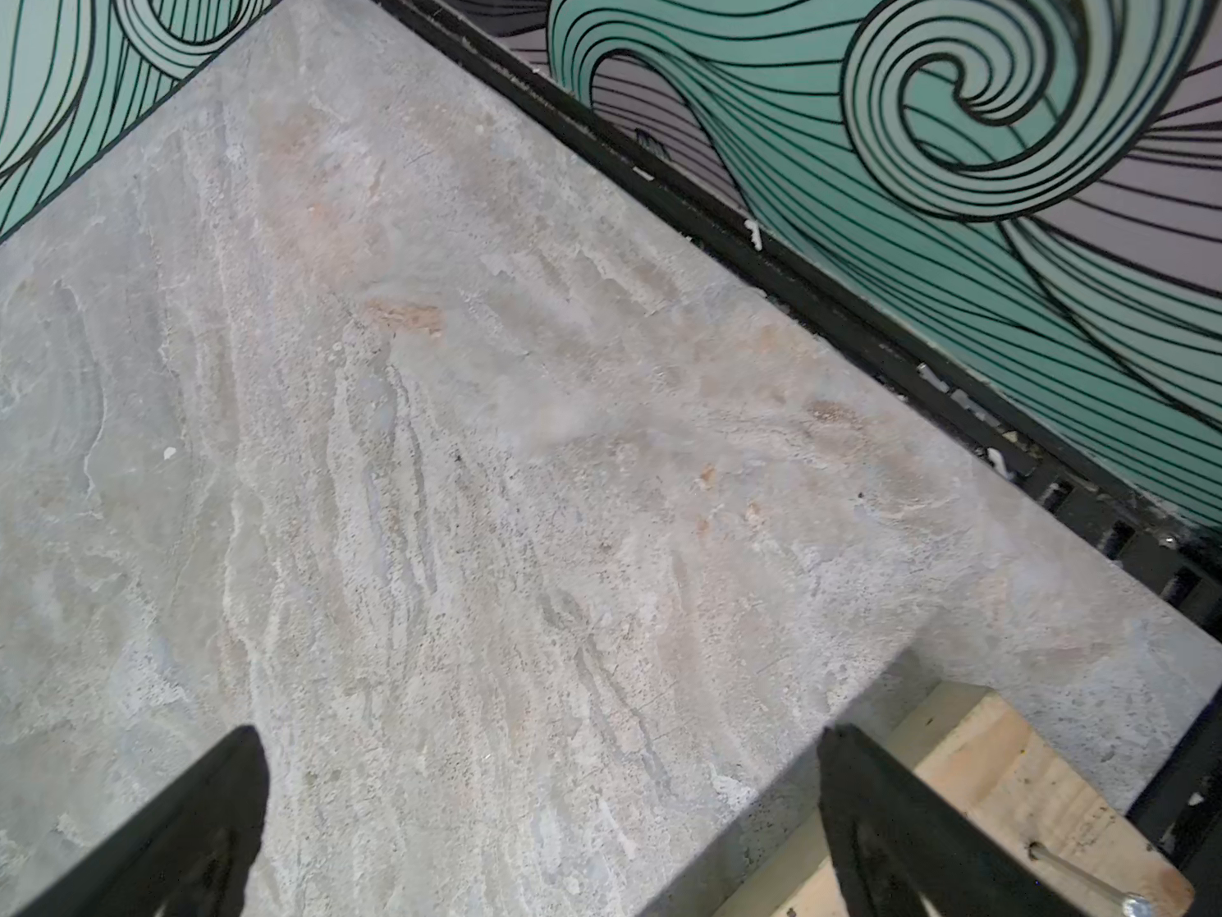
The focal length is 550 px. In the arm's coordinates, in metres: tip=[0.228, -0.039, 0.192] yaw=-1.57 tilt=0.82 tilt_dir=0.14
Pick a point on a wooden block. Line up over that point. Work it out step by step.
Wooden block: pixel (965, 743)
Going straight down, the gripper lands at: (596, 695)
Offset right in the image ≈ 0.147 m
Offset up in the image ≈ -0.013 m
Image right, in the arm's axes = (cos(yaw), sin(yaw)) = (cos(-1.57), sin(-1.57)) = (0.001, -1.000)
Image up, in the arm's axes = (-sin(yaw), cos(yaw)) = (1.000, 0.001)
Move = offset right · image right + offset up · image up = 0.147 · (0.001, -1.000) + (-0.013) · (1.000, 0.001) = (-0.013, -0.147) m
Target = tip + move = (0.228, -0.039) + (-0.013, -0.147) = (0.215, -0.186) m
Length of the move = √((-0.013)² + (-0.147)²) = 0.148 m
Lined up already (within 0.02 m)? 0.148 ≥ 0.02, so no
